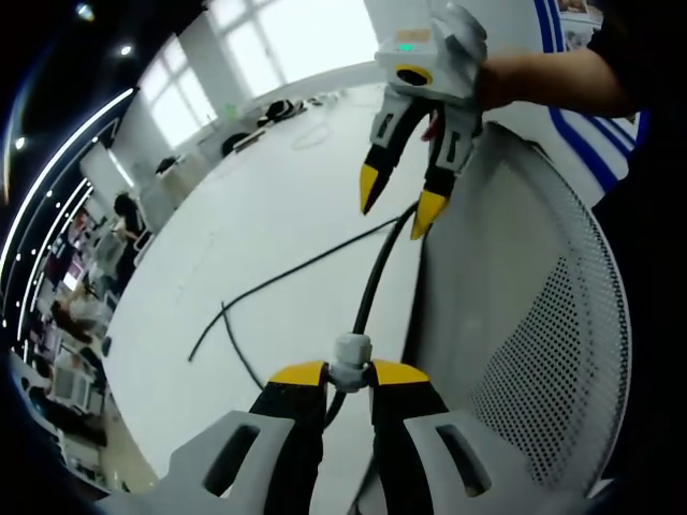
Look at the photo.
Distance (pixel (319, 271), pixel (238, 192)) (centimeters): 54.5
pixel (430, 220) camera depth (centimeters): 17.8
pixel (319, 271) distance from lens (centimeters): 40.4
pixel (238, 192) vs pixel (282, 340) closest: pixel (282, 340)
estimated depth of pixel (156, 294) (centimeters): 54.4
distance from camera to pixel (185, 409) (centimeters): 29.1
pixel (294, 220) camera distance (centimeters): 51.9
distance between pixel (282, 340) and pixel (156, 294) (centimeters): 56.1
